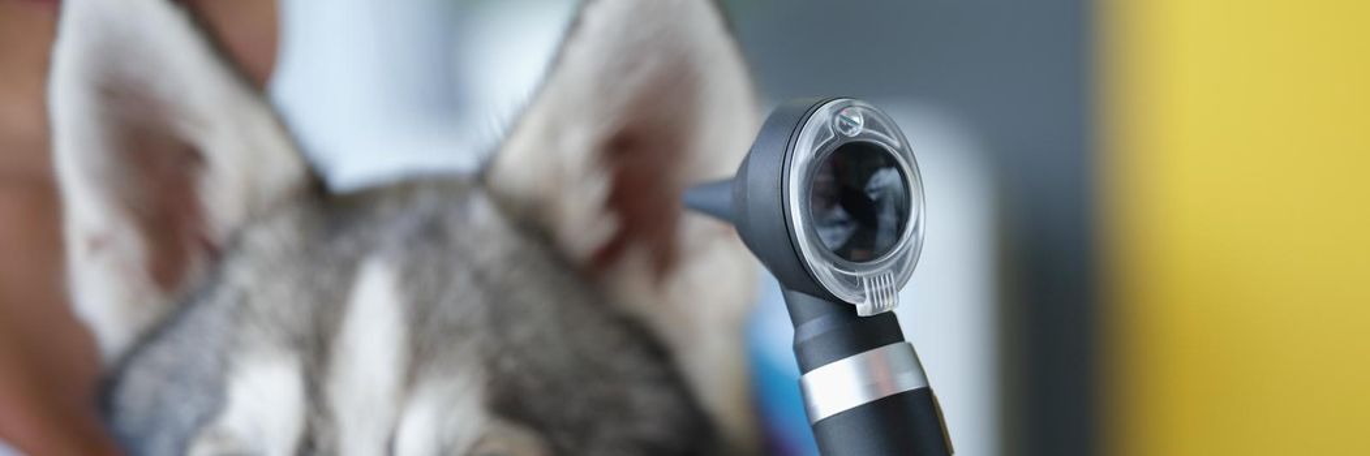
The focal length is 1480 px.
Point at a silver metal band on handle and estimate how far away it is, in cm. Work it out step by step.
Pixel: (860, 379)
Endpoints: (804, 399), (920, 364)
Size in pixels = sqrt((920 - 804)^2 + (399 - 364)^2) = 121 px
Actual size ≈ 2.0 cm
Depth = focal length * actual size / size in pixels = 1480 * 2.0 / 121 = 24.5 cm
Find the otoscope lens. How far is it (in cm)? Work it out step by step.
Pixel: (859, 202)
Endpoints: (859, 141), (859, 262)
Size in pixels = 262 - 141 = 121 px
Actual size ≈ 2.0 cm
Depth = focal length * actual size / size in pixels = 1480 * 2.0 / 121 = 24.5 cm
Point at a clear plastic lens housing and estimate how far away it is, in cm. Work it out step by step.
Pixel: (857, 203)
Endpoints: (840, 99), (874, 313)
Size in pixels = sqrt((874 - 840)^2 + (313 - 99)^2) = 217 px
Actual size ≈ 3.5 cm
Depth = focal length * actual size / size in pixels = 1480 * 3.5 / 217 = 23.9 cm
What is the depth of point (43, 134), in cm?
35.6
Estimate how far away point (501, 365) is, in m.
0.352
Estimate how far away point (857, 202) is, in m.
0.243
